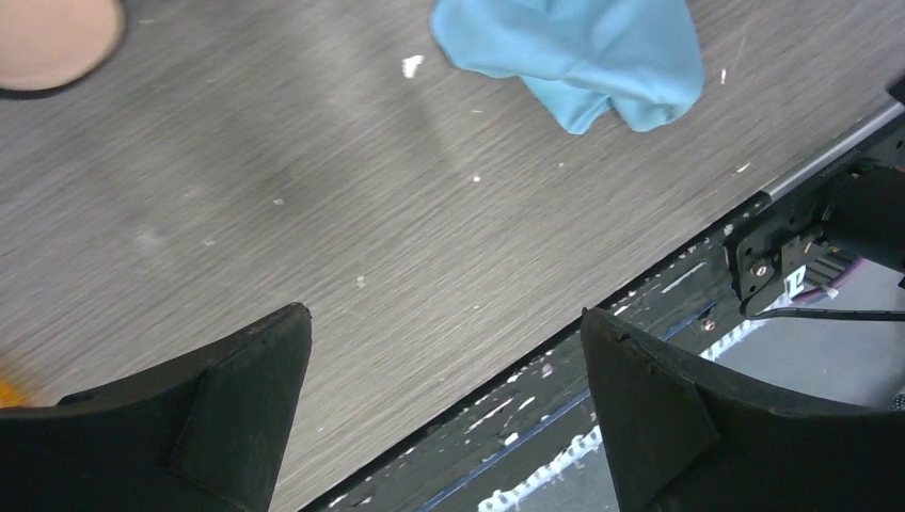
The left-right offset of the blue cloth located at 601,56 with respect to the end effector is 6.6 cm to the right.
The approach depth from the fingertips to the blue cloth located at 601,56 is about 11.0 cm.
